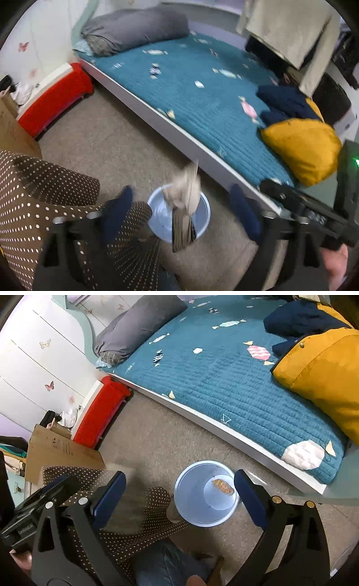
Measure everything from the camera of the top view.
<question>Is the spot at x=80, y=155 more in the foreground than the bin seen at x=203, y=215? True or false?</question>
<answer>False</answer>
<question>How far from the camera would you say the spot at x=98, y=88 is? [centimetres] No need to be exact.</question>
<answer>113cm</answer>
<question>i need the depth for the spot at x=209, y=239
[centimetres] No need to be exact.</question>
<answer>65cm</answer>
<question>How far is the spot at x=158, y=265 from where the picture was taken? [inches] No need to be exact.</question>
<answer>9in</answer>
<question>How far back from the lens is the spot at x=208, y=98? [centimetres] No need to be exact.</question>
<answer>54cm</answer>
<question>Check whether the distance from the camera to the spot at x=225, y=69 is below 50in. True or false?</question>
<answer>True</answer>
